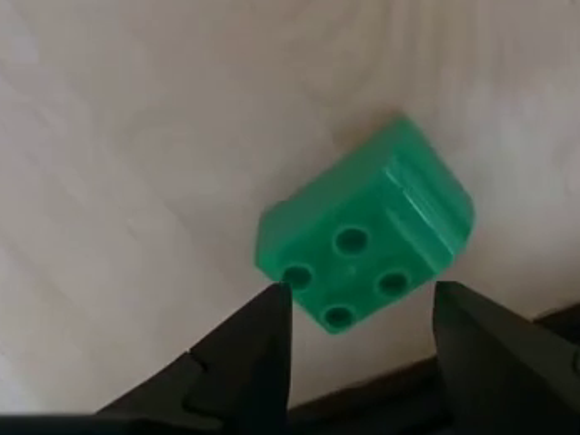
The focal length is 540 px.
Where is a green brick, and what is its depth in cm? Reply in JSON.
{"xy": [368, 225], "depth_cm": 12.2}
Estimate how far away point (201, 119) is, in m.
0.130
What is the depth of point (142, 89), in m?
0.126
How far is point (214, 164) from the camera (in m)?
0.137
